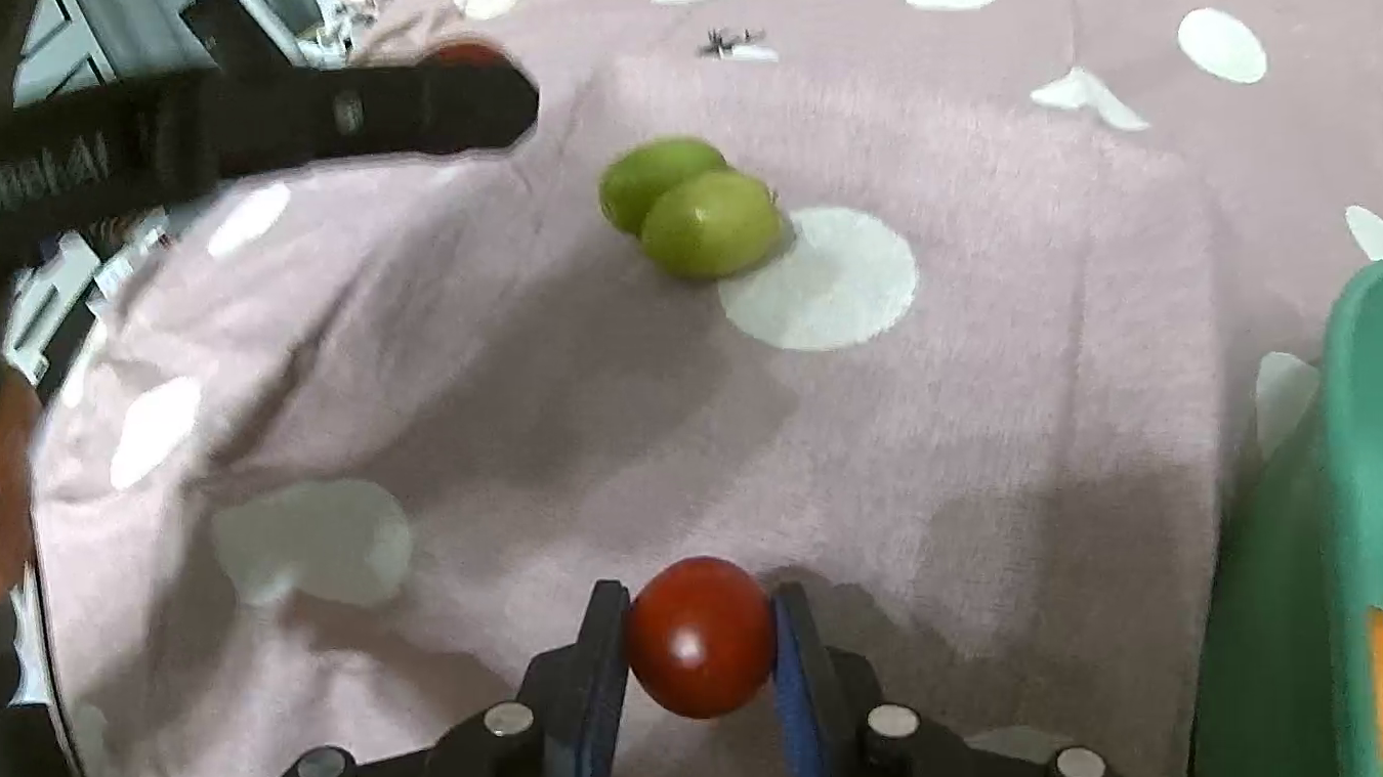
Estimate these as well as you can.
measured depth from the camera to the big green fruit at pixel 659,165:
21.0cm.
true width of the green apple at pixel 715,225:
4.6cm.
